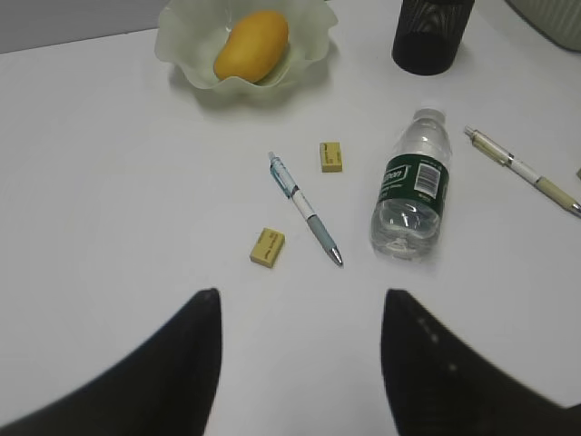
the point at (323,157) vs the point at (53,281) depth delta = 65 millimetres
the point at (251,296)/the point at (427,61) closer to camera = The point at (251,296)
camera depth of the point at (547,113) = 513 millimetres
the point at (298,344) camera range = 366 millimetres
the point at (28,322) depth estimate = 380 millimetres
